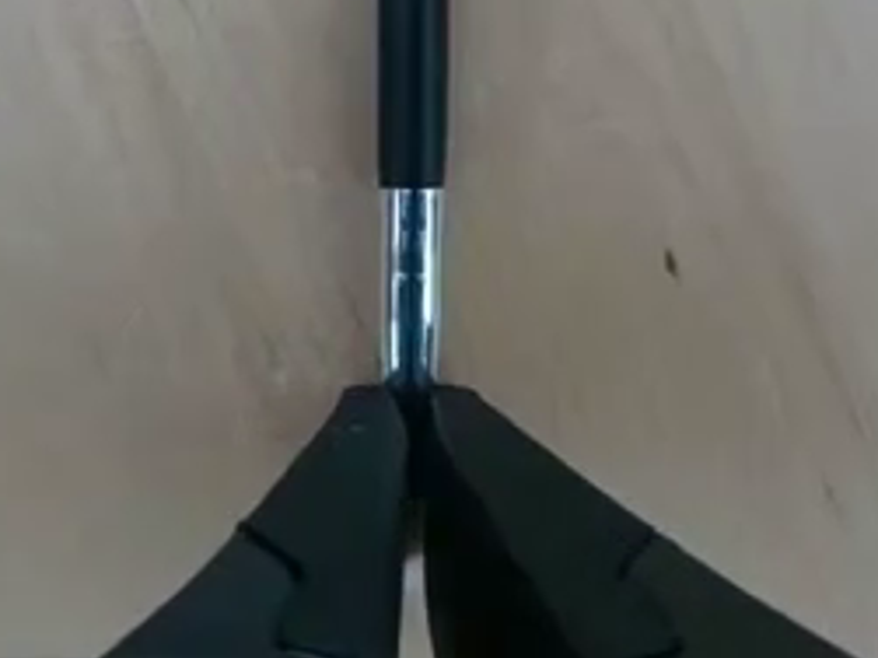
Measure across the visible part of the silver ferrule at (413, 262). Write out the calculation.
Real size ≈ 1.5 cm
Endpoints: (410, 383), (415, 190)
Apparent size = √((415 - 410)² + (383 - 190)²) = 193 px
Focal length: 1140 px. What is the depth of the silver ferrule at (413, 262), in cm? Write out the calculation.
Depth = focal length · real size / apparent size = 1140 · 1.5 / 193 = 8.9 cm
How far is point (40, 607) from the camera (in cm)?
9.3
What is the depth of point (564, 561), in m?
0.070
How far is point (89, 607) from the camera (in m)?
0.093
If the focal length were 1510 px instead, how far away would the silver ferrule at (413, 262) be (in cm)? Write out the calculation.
Depth = focal length · real size / apparent size = 1510 · 1.5 / 193 = 11.7 cm
